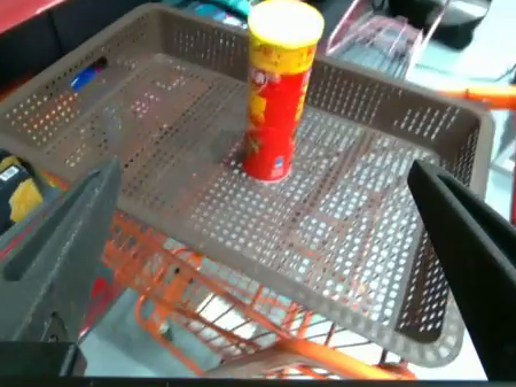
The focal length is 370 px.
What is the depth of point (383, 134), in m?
0.546
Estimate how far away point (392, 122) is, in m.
0.537
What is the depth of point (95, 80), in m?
0.545
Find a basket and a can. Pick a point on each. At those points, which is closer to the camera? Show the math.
Basket: pixel (320, 233), depth ≈ 44.2 cm
Can: pixel (284, 21), depth ≈ 34.0 cm
Depths: 34.0 < 44.2
Closer: can
